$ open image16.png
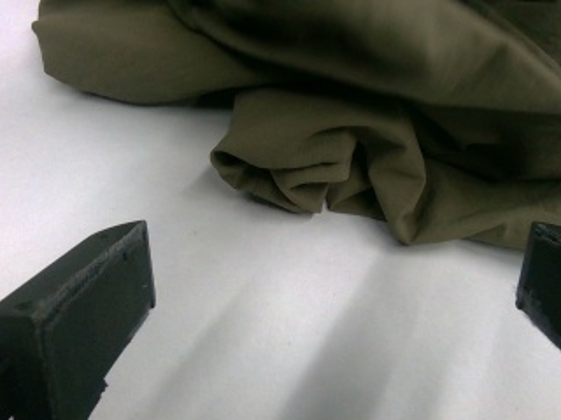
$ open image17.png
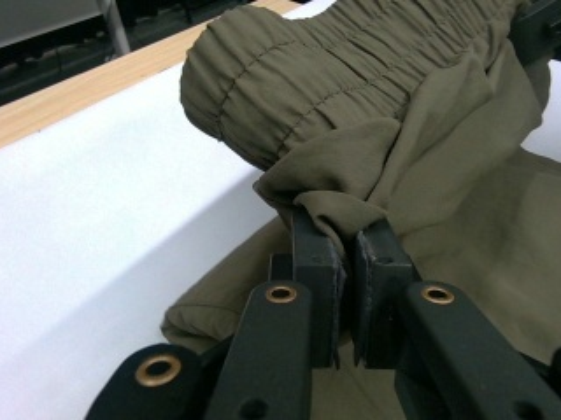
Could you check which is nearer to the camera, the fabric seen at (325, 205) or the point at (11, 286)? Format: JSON {"result": "fabric seen at (325, 205)"}
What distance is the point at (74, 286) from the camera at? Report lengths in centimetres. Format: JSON {"result_cm": 21.3}
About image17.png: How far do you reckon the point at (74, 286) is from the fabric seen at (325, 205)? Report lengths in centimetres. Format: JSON {"result_cm": 17.5}
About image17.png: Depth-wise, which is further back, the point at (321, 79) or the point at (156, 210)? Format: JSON {"result": "point at (156, 210)"}
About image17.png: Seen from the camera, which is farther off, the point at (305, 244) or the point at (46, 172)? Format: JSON {"result": "point at (46, 172)"}
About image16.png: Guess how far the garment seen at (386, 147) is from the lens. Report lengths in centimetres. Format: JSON {"result_cm": 15.0}
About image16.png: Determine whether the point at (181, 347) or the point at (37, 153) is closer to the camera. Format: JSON {"result": "point at (181, 347)"}
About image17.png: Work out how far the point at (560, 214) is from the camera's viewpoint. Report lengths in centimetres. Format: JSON {"result_cm": 23.1}
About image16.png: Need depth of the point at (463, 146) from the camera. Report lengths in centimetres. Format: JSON {"result_cm": 16.5}
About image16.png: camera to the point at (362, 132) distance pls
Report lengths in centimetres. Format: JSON {"result_cm": 14.4}
